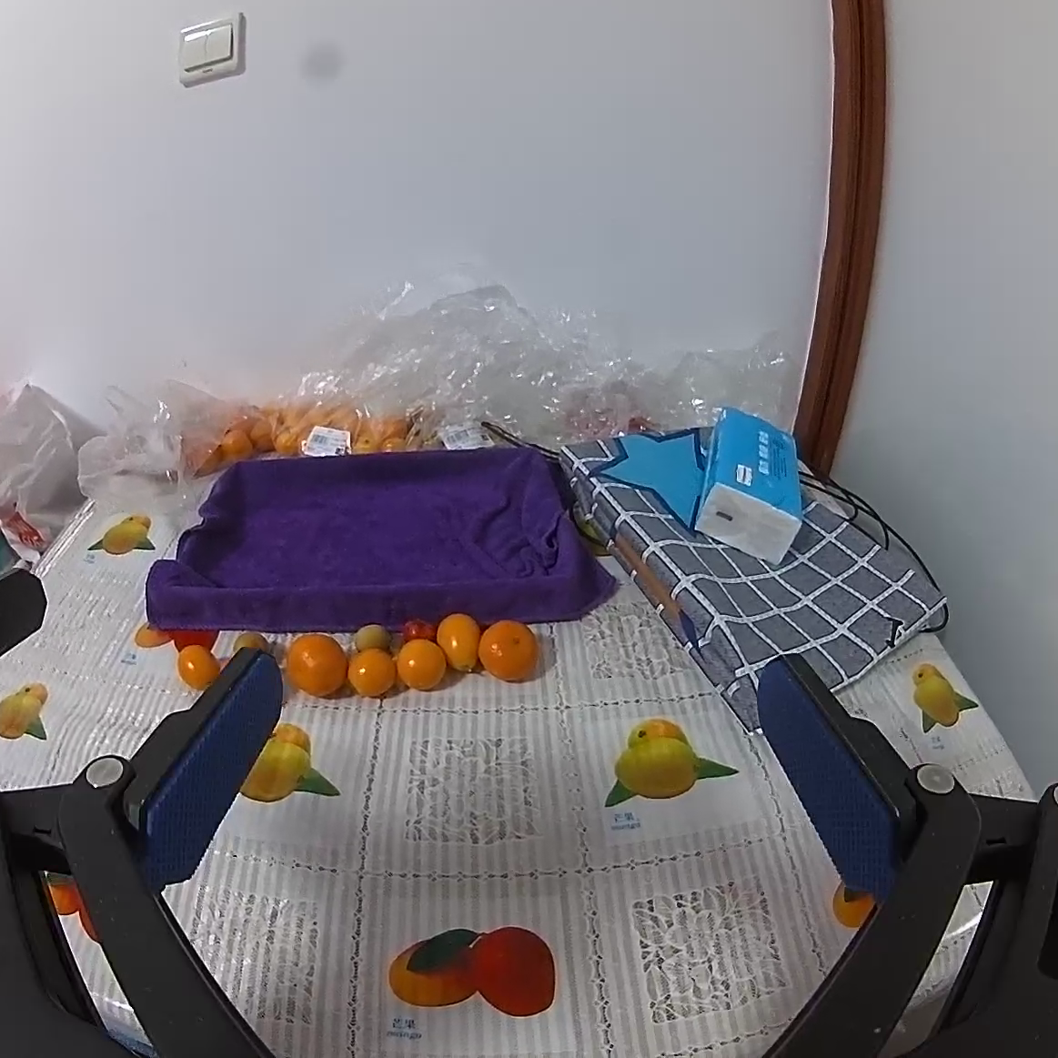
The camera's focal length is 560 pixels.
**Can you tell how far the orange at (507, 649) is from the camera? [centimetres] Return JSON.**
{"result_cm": 36.7}

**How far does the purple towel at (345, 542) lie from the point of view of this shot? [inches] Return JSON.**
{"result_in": 19.6}

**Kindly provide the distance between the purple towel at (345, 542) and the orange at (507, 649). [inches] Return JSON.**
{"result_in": 8.2}

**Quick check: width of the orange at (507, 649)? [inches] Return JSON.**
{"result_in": 1.6}

